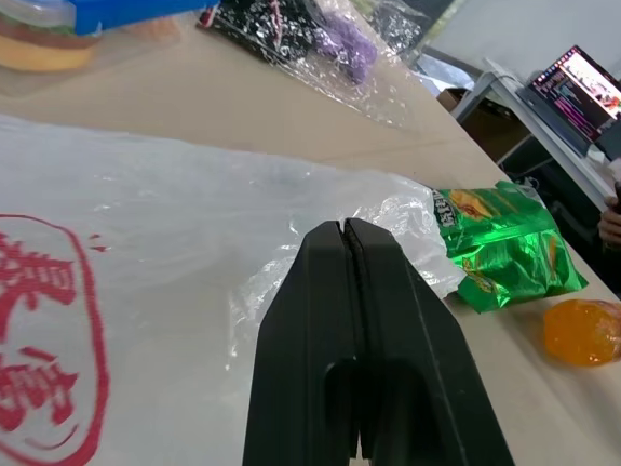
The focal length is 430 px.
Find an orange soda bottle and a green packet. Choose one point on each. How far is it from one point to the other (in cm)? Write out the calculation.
Orange soda bottle: pixel (588, 333), depth ≈ 34.2 cm
Green packet: pixel (499, 230), depth ≈ 37.0 cm
Offset in the image plane ≈ 10.3 cm
Depth offset = 37.0 - 34.2 = 2.8 cm
Straight-line distance = sqrt(offset in the image plane^2 + depth offset^2) = sqrt(10.3^2 + 2.8^2) = 10.7 cm
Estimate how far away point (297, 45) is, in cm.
44.0
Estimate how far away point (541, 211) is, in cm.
40.4
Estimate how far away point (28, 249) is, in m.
0.134
